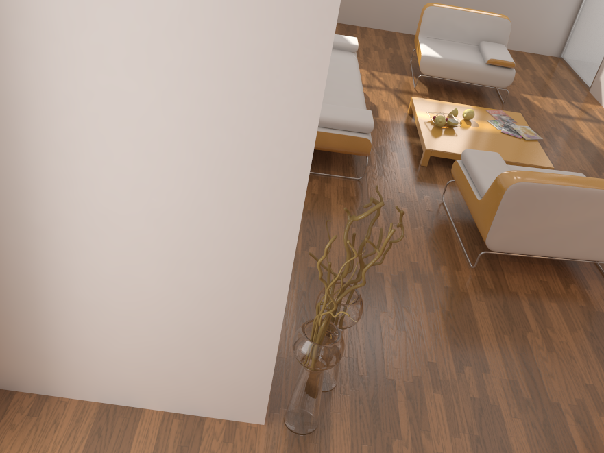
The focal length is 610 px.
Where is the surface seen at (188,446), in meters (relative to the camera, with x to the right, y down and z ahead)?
(-0.46, 0.89, 2.45)

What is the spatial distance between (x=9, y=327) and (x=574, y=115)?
219 inches

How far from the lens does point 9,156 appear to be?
1.88 meters

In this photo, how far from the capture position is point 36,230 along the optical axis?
2042mm

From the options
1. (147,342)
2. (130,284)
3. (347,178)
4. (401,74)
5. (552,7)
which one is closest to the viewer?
(130,284)

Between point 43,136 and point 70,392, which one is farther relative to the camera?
point 70,392

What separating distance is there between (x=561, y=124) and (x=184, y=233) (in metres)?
4.86

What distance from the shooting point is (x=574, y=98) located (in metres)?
6.48

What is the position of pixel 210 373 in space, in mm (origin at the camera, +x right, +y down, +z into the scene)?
(-363, 587, 2417)

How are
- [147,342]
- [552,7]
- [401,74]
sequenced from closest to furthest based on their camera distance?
[147,342] < [401,74] < [552,7]

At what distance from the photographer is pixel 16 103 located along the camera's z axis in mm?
1778

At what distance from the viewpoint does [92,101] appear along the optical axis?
69.4 inches

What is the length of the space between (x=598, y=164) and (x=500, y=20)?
191 cm

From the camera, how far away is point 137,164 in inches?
74.0

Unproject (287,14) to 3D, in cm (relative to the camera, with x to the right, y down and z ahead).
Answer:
(-4, -56, 160)

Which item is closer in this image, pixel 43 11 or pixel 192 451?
pixel 43 11

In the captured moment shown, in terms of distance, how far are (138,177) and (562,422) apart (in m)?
2.23

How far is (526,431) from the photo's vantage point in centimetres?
278

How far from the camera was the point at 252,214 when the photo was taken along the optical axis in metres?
1.97

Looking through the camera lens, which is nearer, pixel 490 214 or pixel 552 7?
pixel 490 214

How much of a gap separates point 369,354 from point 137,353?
118 centimetres

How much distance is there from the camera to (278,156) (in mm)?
1844

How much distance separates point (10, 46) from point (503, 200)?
261 centimetres
